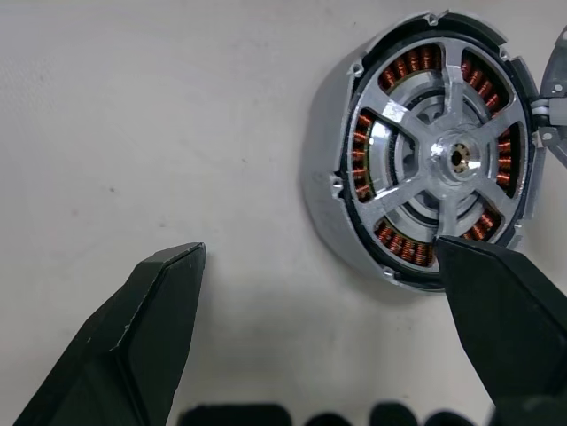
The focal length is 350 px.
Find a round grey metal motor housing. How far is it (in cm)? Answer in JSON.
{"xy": [425, 150], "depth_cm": 11.5}
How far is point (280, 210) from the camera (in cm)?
12.2
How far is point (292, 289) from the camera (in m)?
0.126
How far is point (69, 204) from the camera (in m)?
0.098
